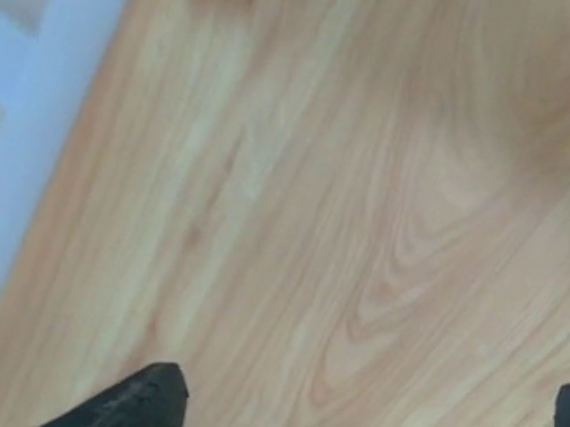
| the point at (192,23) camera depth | 0.296 meters |
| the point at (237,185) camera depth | 0.317 meters |
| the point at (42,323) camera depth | 0.375 meters |
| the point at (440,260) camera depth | 0.303 meters |
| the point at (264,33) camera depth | 0.290 meters |
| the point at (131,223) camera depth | 0.339 meters |
